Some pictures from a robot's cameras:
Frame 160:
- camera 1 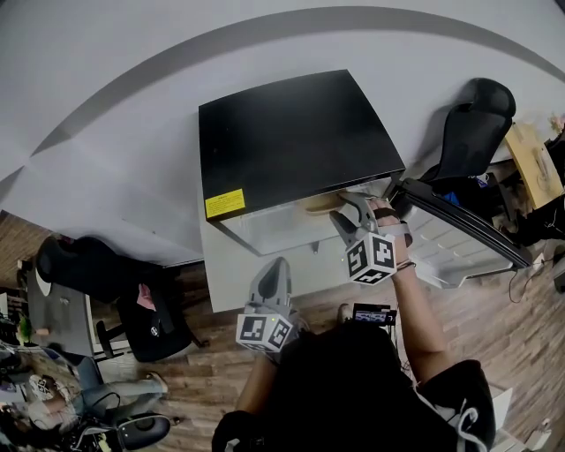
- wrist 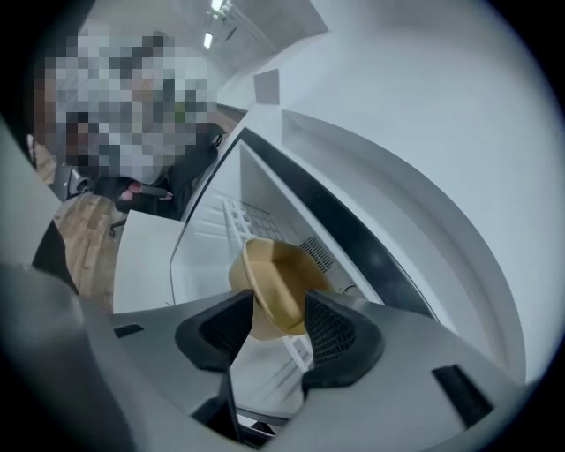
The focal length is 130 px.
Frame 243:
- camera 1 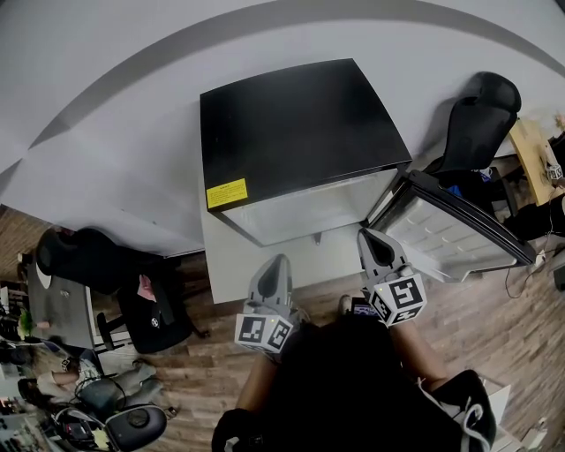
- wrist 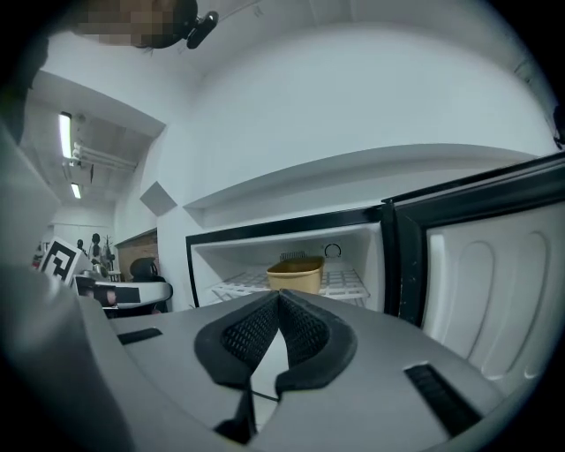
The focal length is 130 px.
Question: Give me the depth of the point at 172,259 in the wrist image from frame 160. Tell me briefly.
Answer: Around 33.8 cm.

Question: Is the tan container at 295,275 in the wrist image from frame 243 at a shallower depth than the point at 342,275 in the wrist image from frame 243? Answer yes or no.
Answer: yes

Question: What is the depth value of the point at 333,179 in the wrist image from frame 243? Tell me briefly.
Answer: Depth: 58.9 cm.

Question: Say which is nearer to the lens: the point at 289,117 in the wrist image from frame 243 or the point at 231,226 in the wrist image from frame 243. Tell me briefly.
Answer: The point at 289,117 in the wrist image from frame 243, I think.

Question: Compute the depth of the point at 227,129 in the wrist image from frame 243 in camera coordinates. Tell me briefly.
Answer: 64.8 cm.

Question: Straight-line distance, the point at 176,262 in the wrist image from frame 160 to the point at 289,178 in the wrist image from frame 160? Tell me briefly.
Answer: Around 43.0 cm, point to point.

